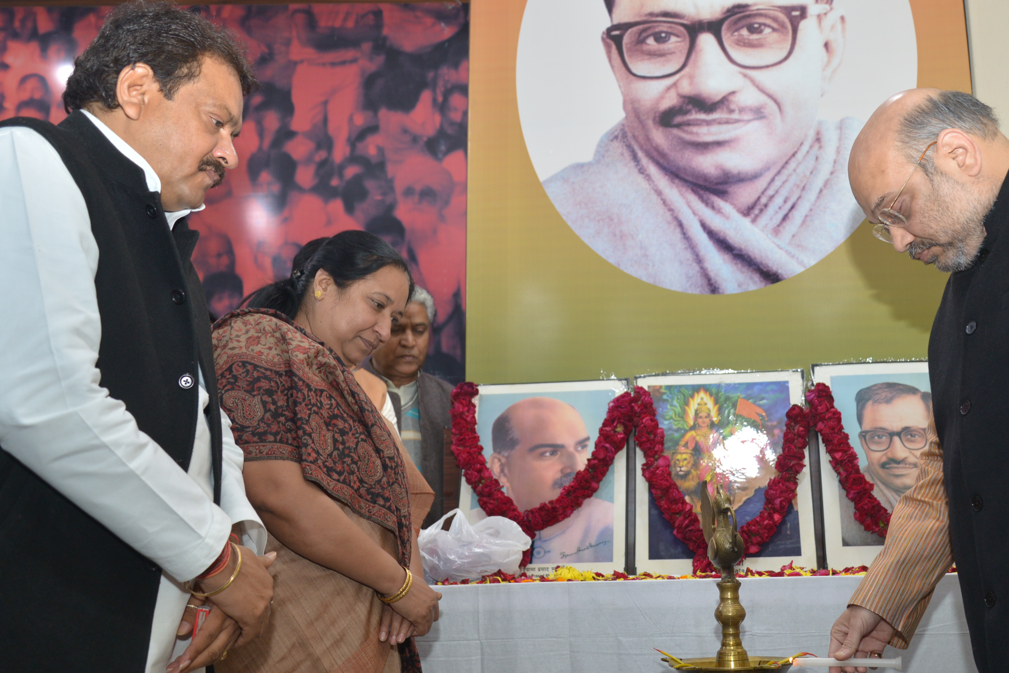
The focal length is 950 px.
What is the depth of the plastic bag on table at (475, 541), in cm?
290.2
